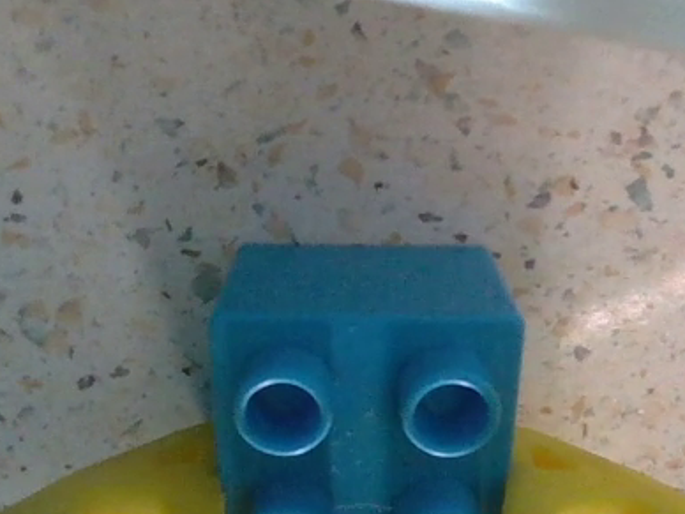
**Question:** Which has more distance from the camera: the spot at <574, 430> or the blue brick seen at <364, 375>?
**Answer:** the spot at <574, 430>

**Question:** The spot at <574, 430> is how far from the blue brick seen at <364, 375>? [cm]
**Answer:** around 3.9 centimeters

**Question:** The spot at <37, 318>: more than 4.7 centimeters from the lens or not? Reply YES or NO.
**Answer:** YES

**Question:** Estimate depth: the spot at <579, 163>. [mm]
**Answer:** around 81 millimeters

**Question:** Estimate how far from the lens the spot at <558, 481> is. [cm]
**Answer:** around 7.5 centimeters

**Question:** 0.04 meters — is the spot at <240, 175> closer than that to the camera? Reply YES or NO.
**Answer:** NO

